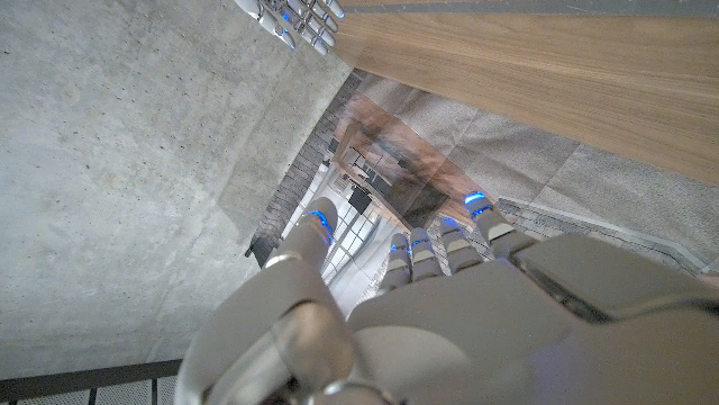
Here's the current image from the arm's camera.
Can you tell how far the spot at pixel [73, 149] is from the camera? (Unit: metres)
0.693 metres

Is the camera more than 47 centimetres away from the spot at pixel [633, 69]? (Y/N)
N

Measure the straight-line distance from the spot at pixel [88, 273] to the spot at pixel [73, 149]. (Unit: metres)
0.418 metres

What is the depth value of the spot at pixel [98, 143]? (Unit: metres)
0.715 metres

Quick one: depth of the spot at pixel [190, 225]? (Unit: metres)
0.975 metres

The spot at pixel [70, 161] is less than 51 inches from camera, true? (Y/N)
Y

